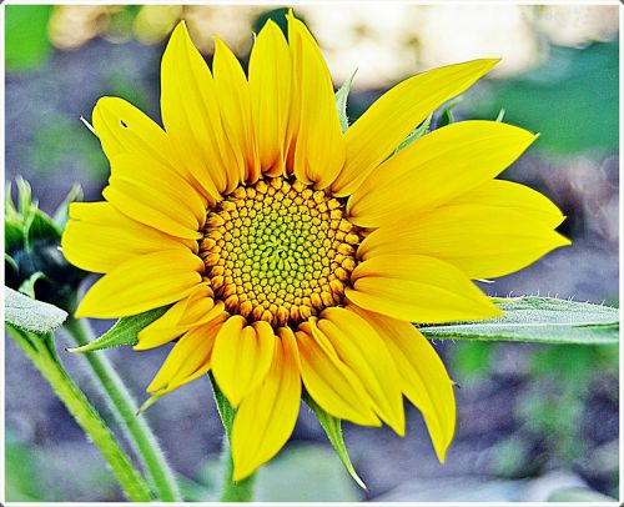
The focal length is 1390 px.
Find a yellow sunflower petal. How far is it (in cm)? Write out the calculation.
Position in the image: (468, 240)
Edges: (366, 240), (568, 240)
Size in the image = 568 - 366 = 202 px
Physical size: about 4.7 cm
Distance = focal length * physical size / size in the image = 1390 * 4.7 / 202 = 32.3 cm
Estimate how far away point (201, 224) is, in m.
0.340
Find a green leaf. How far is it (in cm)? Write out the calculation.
Position in the image: (537, 324)
Edges: (419, 329), (617, 319)
Size in the image = sqrt((617 - 419)^2 + (329 - 319)^2) = 198 px
Physical size: about 4.6 cm
Distance = focal length * physical size / size in the image = 1390 * 4.6 / 198 = 32.3 cm
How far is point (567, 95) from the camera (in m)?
0.512
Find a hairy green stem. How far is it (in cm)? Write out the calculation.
Position in the image: (127, 415)
Edges: (71, 317), (176, 501)
Size in the image = sqrt((176 - 71)^2 + (501 - 317)^2) = 212 px
Physical size: about 5.9 cm
Distance = focal length * physical size / size in the image = 1390 * 5.9 / 212 = 38.7 cm
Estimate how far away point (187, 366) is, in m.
0.314
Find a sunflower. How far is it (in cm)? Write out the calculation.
Position in the image: (302, 234)
Edges: (74, 204), (568, 241)
Size in the image = sqrt((568 - 74)^2 + (241 - 204)^2) = 495 px
Physical size: about 11.8 cm
Distance = focal length * physical size / size in the image = 1390 * 11.8 / 495 = 33.1 cm
